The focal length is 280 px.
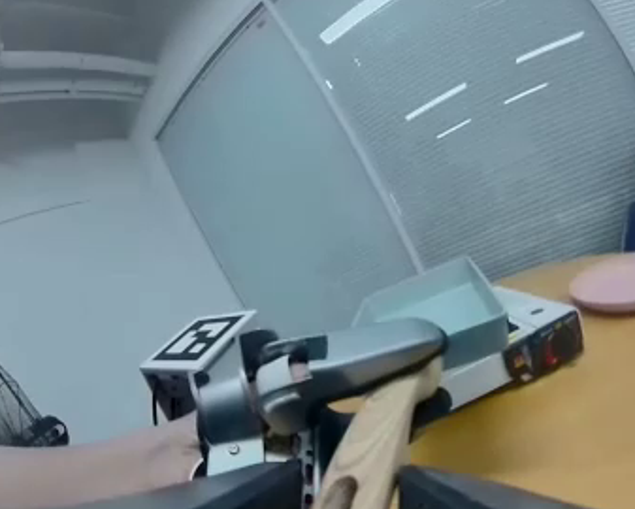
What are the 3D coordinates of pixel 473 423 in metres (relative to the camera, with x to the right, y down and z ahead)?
(0.216, 0.227, 0.310)

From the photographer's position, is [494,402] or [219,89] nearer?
[494,402]

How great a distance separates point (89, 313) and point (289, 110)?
1334mm

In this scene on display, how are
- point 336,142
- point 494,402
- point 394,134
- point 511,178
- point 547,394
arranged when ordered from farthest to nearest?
point 336,142, point 394,134, point 511,178, point 494,402, point 547,394

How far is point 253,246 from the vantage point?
1.520m

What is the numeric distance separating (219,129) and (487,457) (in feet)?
5.532

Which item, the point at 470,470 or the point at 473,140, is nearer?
the point at 470,470

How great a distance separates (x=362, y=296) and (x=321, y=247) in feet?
0.963

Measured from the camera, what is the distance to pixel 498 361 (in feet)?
1.085

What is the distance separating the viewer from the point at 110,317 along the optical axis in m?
1.260

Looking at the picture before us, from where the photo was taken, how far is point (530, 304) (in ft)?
1.297

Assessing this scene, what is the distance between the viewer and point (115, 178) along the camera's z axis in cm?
164.7

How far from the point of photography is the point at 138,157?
70.75 inches

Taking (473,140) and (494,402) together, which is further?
(473,140)

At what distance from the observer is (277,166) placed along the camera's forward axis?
53.14 inches

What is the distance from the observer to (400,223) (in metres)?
1.120

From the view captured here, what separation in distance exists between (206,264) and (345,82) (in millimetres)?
1197

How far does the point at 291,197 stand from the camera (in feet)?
4.424

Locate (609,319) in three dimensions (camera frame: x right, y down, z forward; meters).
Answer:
(0.501, 0.084, 0.336)

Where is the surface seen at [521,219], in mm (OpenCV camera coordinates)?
(718, -156, 888)

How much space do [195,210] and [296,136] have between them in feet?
2.589

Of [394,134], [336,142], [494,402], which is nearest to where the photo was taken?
[494,402]

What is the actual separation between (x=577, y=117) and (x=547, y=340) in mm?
911
